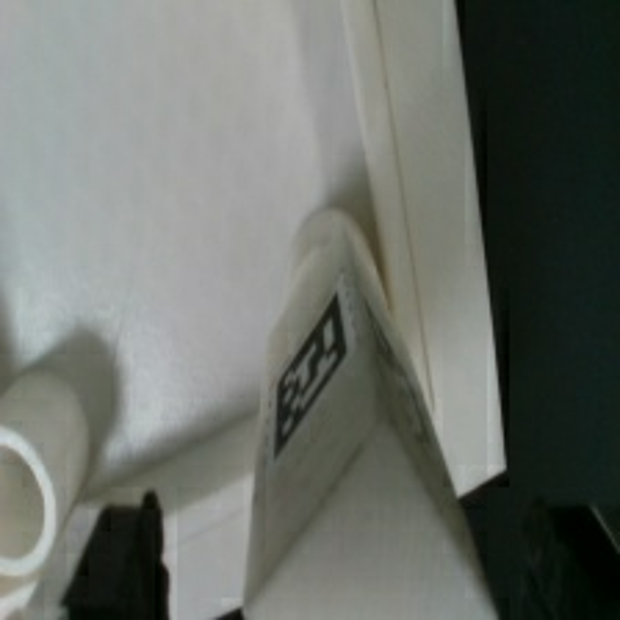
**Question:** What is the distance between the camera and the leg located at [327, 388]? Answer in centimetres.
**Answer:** 8.5 cm

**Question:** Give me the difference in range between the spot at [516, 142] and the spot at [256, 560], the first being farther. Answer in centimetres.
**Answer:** 7.8 cm

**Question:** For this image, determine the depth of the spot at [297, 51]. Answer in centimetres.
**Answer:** 14.4 cm

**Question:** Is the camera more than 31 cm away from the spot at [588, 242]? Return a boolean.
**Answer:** false

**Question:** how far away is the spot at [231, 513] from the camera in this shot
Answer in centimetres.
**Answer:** 14.8 cm

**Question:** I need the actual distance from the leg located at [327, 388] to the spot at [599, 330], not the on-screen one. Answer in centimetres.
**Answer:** 13.4 cm

